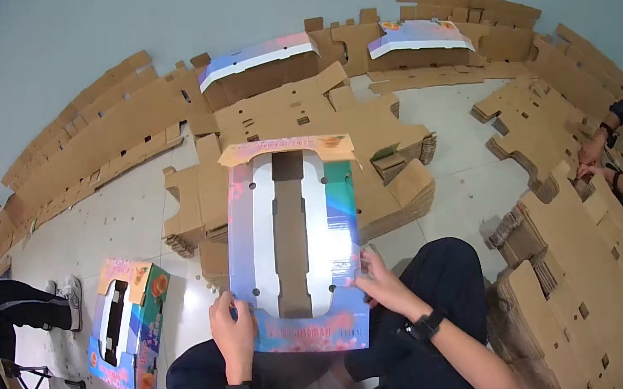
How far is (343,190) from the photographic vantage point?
49.4cm

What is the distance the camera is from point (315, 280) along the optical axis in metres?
0.44

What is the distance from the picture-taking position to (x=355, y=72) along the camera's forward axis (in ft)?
3.68

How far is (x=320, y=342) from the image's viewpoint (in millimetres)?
407

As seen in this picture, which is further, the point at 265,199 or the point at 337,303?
the point at 265,199

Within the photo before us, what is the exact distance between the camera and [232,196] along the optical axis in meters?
0.50

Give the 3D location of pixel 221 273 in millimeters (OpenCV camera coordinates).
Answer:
(-210, 178, 563)

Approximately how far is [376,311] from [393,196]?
0.30m

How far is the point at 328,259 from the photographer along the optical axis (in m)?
0.45

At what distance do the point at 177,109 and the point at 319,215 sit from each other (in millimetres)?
974

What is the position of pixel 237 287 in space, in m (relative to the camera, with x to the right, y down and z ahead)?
(-0.137, 0.167, 0.447)

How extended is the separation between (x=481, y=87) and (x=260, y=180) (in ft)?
3.83

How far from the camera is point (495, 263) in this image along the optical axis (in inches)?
22.68

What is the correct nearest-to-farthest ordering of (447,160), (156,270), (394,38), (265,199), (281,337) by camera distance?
1. (281,337)
2. (265,199)
3. (156,270)
4. (447,160)
5. (394,38)

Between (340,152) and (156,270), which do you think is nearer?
(340,152)

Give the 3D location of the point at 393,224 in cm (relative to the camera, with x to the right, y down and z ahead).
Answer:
(20.8, 7.6, 64.8)

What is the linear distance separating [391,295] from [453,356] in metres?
0.14

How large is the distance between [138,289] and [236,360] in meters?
0.46

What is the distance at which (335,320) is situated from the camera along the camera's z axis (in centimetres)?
40.7

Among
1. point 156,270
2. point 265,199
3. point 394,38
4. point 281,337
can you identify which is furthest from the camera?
point 394,38

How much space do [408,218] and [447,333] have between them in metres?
0.38

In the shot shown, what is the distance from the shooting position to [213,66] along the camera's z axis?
0.89m
